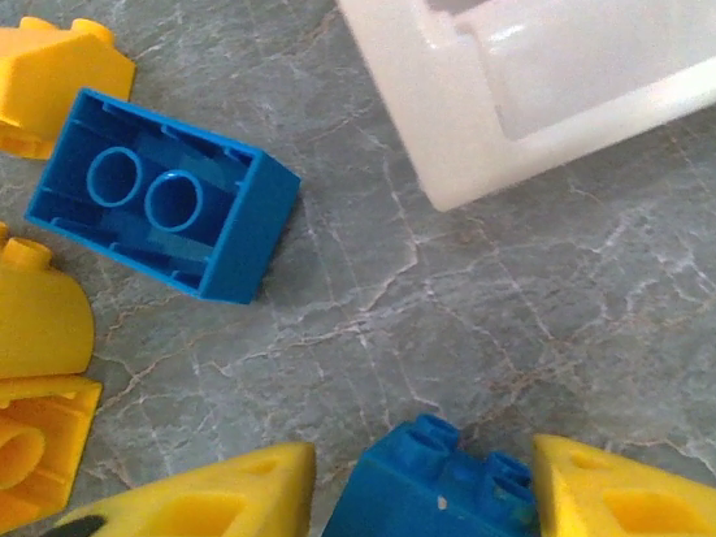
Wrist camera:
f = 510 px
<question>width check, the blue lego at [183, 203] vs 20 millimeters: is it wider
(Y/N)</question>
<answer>Y</answer>
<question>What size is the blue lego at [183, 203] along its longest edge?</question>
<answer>Approximately 51 millimeters.</answer>
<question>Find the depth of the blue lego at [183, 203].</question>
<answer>That's 109 millimeters.</answer>
